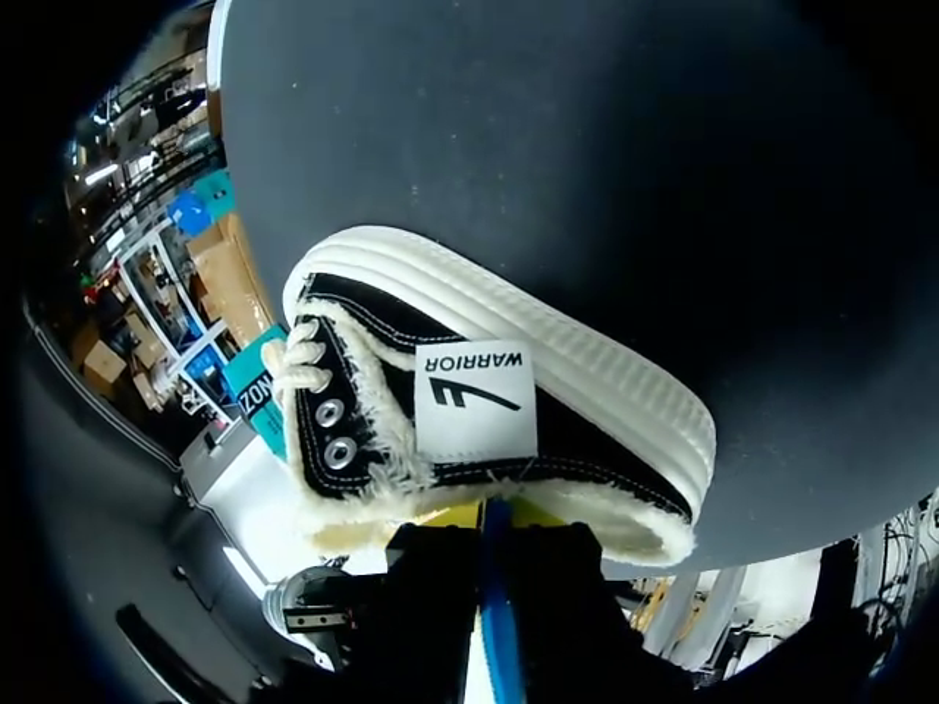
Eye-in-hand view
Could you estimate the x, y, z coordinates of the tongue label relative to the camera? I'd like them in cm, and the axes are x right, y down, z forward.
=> (-0.4, 0.4, 9.3)
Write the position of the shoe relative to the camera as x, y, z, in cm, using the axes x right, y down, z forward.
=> (4.0, 2.8, 8.5)
